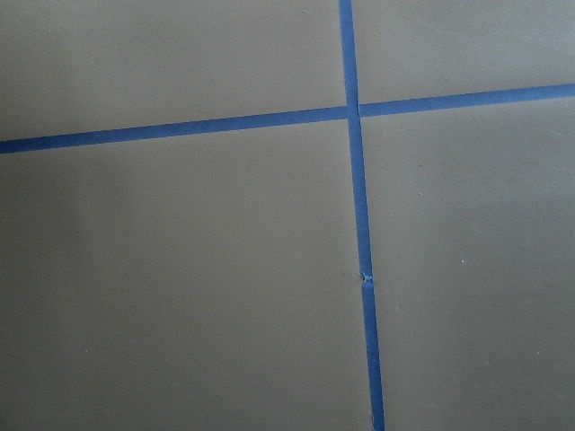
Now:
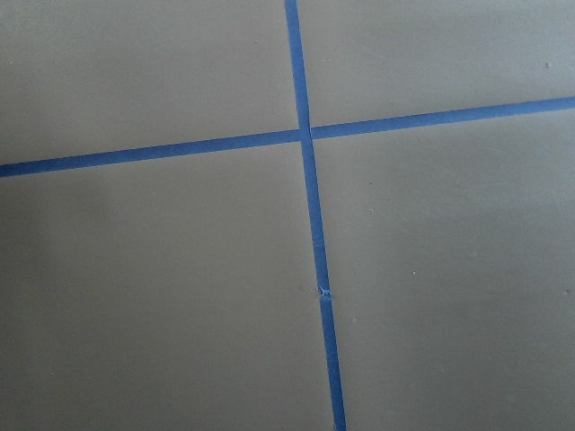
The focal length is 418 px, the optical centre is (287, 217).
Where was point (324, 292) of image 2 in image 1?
[367, 278]
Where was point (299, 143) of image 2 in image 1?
[346, 121]
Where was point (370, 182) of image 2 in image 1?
[420, 164]
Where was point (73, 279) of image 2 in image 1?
[108, 257]
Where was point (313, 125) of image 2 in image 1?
[361, 102]
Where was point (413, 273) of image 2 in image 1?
[462, 261]
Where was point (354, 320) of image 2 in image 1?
[397, 308]
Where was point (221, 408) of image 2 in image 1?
[256, 393]
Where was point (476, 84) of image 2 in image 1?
[539, 61]
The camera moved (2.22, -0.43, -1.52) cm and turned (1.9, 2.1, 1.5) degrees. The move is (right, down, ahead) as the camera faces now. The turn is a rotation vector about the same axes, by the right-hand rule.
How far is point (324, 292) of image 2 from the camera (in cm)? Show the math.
Match in image 1: (367, 278)
Lens distortion: small
Without the rotation = (367, 278) rotated by (-1.9, -2.1, -1.5) degrees = (353, 290)
Shift in x = 353 − 324 = 29 px
Pixels from centre = 353 − 287 = 66 px
Depth = (focal length × move right − pixels from centre × move ahead) / shift = (418 × 2.22 − 66 × (-1.52)) / 29 = (927.96 − (-100.32)) / 29 = 1028.28 / 29 = 35.5 cm
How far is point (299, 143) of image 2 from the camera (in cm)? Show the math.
Match in image 1: (346, 121)
Lens distortion: small
Without the rotation = (346, 121) rotated by (-1.9, -2.1, -1.5) degrees = (328, 135)
Shift in x = 328 − 299 = 29 px
Pixels from centre = 328 − 287 = 41 px
Depth = (focal length × move right − pixels from centre × move ahead) / shift = (418 × 2.22 − 41 × (-1.52)) / 29 = (927.96 − (-62.32)) / 29 = 990.28 / 29 = 34.1 cm
